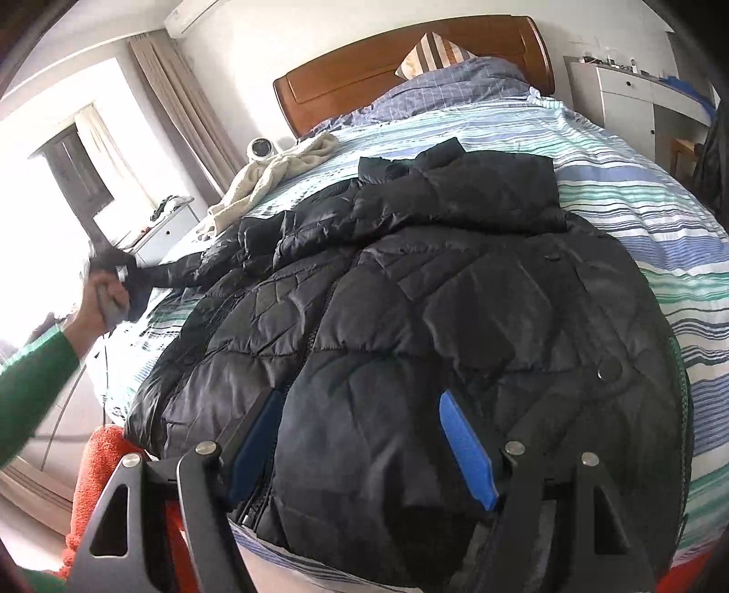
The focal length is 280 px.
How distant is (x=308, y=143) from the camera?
0.90 m

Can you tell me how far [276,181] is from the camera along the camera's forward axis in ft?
2.62

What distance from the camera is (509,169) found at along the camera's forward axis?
1.029 feet

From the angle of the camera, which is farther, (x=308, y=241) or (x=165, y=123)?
(x=165, y=123)

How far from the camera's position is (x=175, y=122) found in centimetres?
142.3

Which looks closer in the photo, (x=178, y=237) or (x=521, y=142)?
(x=521, y=142)

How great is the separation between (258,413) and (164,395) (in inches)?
8.47

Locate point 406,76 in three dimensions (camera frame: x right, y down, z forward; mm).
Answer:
(243, -1360, 1158)

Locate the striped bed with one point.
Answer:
(638, 196)

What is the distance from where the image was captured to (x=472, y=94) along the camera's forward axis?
3.021ft

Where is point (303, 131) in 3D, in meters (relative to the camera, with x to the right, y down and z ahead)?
(-0.436, -1.308, 1.663)

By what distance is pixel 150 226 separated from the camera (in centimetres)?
174.0

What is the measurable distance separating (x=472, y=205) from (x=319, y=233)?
0.17 metres

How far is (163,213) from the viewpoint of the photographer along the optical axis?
1744 millimetres

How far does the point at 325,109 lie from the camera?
1489 millimetres

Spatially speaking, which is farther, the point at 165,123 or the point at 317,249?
the point at 165,123

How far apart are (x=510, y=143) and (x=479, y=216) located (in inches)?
16.61

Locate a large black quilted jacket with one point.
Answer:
[433, 292]

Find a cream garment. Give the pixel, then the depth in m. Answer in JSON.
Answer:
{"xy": [283, 169], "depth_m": 0.811}

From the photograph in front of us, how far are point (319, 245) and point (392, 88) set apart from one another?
160.7cm
